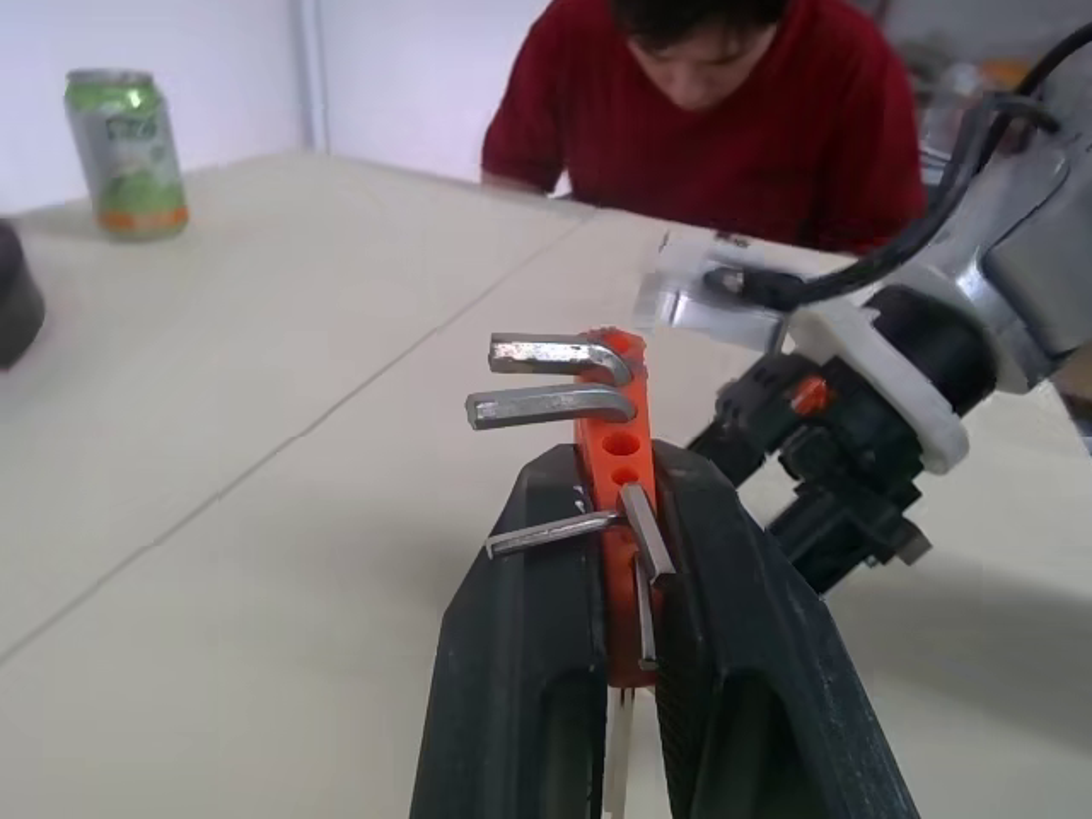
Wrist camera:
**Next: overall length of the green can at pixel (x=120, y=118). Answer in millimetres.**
About 111 mm.

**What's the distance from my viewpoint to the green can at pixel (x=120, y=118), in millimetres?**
About 450 mm.

